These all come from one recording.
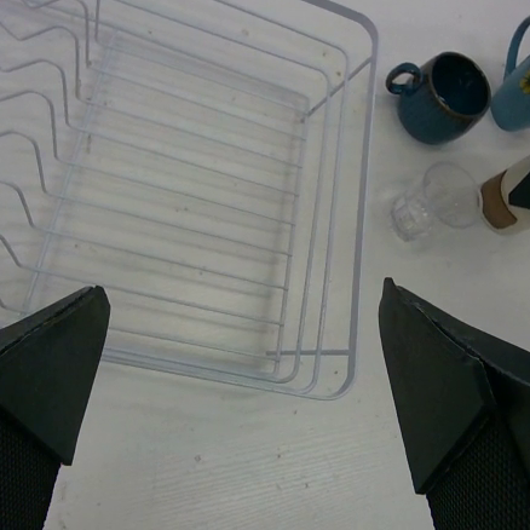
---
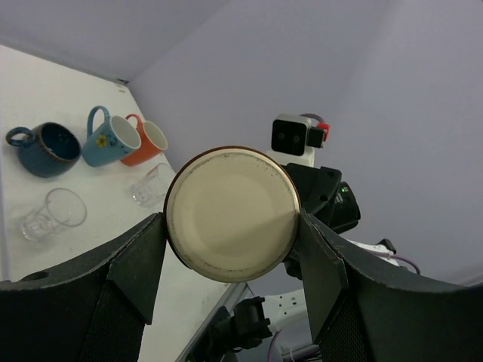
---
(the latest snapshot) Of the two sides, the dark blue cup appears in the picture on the left.
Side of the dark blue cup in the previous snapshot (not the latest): right.
